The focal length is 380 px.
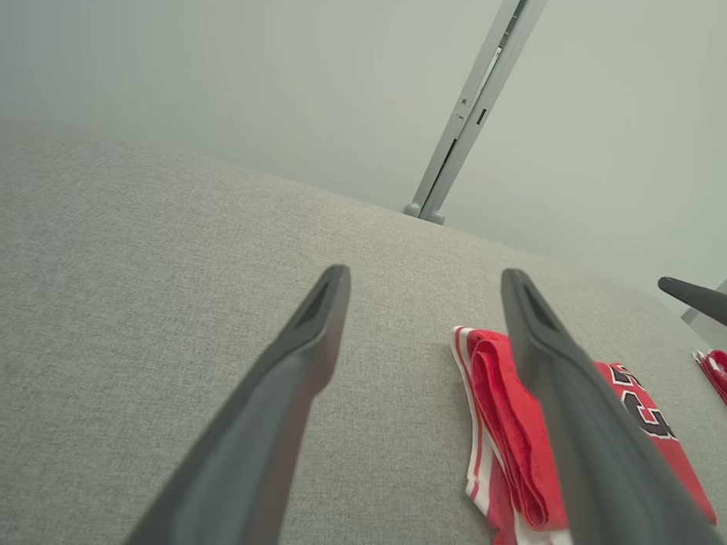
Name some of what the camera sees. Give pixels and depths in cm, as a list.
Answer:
- garment (507, 412): 26.3 cm

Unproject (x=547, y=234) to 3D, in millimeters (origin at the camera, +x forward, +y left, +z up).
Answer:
(968, -500, 102)

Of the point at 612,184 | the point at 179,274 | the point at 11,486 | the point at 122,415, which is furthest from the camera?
the point at 612,184

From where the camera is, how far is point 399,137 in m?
0.817

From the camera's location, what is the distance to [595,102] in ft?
2.514

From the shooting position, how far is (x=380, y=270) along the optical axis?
399mm

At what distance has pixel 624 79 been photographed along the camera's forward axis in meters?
0.735

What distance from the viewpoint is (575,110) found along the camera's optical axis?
2.558 feet

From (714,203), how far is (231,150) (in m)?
1.236

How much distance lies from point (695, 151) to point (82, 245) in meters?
1.189

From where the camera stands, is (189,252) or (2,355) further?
(189,252)

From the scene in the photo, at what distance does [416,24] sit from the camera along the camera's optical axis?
68.5 centimetres

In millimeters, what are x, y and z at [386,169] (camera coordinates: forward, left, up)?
(861, -55, 236)

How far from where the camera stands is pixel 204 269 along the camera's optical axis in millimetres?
326

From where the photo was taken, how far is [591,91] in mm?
755

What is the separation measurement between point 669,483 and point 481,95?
85.0cm

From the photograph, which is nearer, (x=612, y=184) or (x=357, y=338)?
(x=357, y=338)

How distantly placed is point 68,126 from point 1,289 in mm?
293
